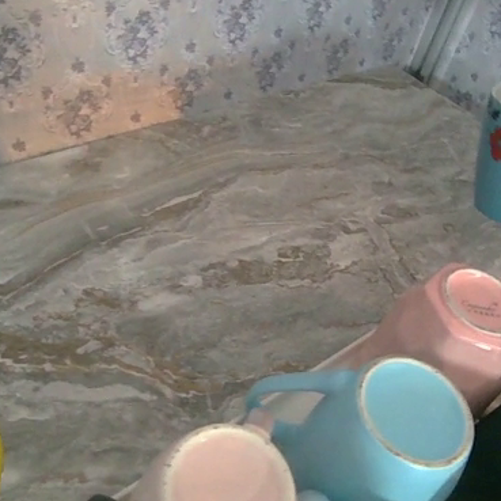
Pushing it away from the image centre, which direction does the pale pink mug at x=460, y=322 go: left or right?
Right

For someone behind the camera facing the same way, is the pale pink mug on their right-hand side?
Yes

